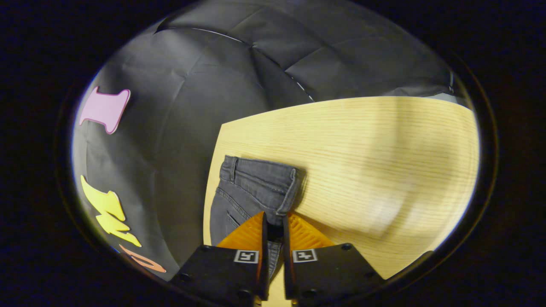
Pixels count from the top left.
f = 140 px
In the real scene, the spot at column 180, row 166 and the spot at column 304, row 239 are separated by 456 millimetres, point to point.
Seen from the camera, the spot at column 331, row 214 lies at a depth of 102 millimetres.
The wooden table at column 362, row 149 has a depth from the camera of 95 millimetres.
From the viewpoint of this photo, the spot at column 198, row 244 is 418 millimetres away.
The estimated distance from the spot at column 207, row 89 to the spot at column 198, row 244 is 720 millimetres.
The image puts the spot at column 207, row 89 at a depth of 392 millimetres.
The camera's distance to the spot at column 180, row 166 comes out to 386 millimetres.
